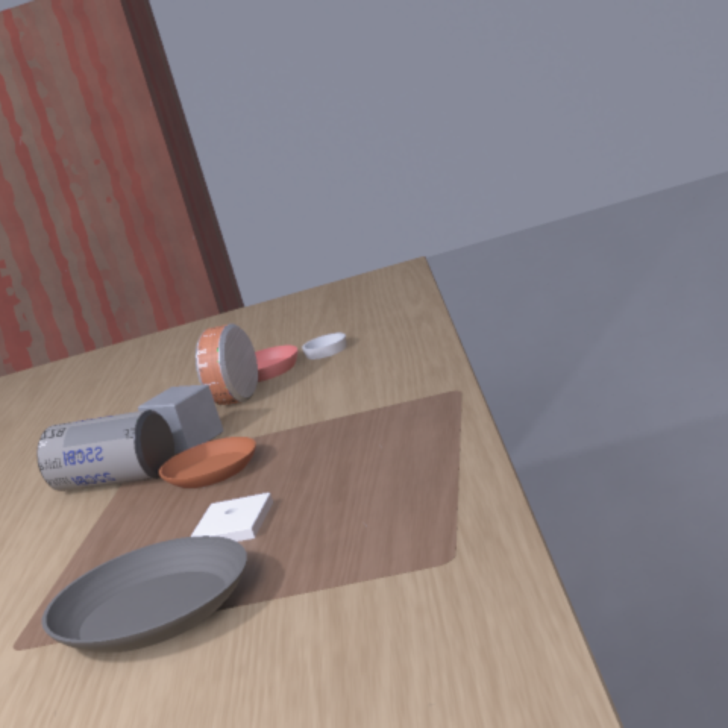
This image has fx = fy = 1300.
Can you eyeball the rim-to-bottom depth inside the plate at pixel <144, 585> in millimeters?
19 mm.
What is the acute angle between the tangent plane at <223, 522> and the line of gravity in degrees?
88 degrees.
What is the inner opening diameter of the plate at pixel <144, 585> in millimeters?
149 mm.
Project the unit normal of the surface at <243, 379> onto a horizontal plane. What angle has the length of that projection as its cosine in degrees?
0 degrees.
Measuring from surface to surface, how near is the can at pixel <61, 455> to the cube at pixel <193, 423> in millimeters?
17 mm.
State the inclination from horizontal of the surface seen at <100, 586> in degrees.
42 degrees.
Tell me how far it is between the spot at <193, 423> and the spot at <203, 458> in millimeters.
56 mm.
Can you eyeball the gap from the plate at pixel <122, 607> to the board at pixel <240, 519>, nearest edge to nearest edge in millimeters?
27 mm.
